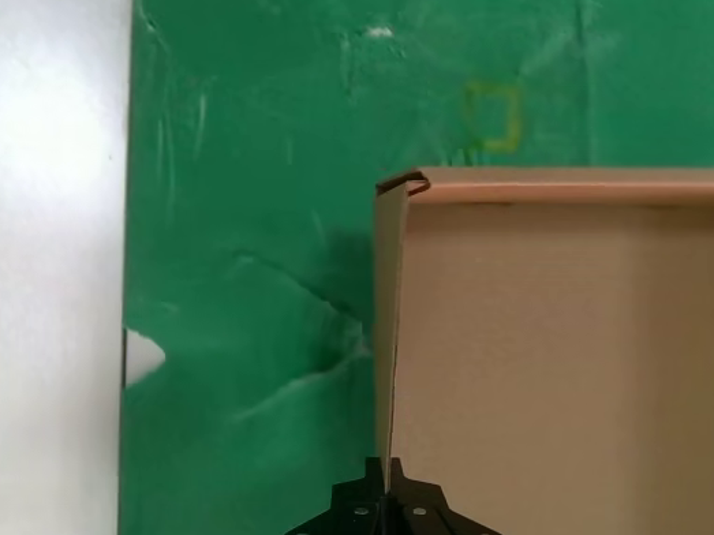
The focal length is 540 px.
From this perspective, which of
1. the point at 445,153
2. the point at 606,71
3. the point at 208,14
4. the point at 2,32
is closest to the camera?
the point at 2,32

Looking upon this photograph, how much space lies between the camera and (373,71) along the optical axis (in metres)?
0.281

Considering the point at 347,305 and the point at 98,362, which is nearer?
the point at 98,362

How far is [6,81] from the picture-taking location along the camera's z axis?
212 mm

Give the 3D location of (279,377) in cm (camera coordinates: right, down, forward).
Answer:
(-3.8, 5.3, 25.6)

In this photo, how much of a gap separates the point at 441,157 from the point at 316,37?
0.299ft

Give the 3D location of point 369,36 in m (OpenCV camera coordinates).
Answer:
(0.006, -0.120, 0.280)

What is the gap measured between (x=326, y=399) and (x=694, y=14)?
1.250 feet

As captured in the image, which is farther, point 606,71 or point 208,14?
point 606,71

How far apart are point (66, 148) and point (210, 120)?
0.204 ft

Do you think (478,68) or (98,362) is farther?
(478,68)

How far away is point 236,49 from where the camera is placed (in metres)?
0.251

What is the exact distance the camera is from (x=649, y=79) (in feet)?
1.220

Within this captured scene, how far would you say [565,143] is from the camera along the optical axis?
338 mm

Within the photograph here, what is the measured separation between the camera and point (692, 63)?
0.392 meters

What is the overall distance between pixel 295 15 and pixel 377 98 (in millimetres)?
57

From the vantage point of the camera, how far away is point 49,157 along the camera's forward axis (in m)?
0.218

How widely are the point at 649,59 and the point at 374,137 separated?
0.225m

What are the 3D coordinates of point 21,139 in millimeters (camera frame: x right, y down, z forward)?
(-136, -52, 213)

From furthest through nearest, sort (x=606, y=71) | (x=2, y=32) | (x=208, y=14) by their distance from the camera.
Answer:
(x=606, y=71) → (x=208, y=14) → (x=2, y=32)

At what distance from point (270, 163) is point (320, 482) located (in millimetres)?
159

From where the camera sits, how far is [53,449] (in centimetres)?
21.6

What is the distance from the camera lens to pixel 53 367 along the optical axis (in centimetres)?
21.6
